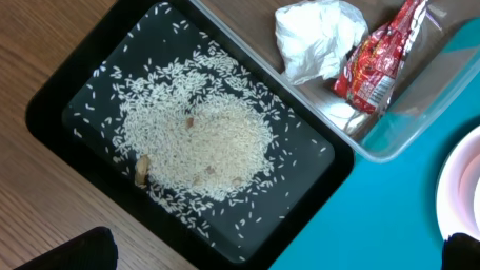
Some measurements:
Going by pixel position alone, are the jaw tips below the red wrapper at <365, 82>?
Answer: yes
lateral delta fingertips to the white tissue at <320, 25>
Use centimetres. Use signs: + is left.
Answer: -3
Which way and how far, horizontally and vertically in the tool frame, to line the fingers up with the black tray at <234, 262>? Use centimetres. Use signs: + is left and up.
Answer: 5, -22
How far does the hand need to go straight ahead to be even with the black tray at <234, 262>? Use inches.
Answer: 8
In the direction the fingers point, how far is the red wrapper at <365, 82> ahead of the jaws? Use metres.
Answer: 0.24
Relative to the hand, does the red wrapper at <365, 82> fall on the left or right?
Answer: right
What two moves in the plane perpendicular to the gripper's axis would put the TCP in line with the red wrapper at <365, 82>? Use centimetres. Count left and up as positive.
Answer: -8, -4
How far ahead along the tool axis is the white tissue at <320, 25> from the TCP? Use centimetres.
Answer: 25
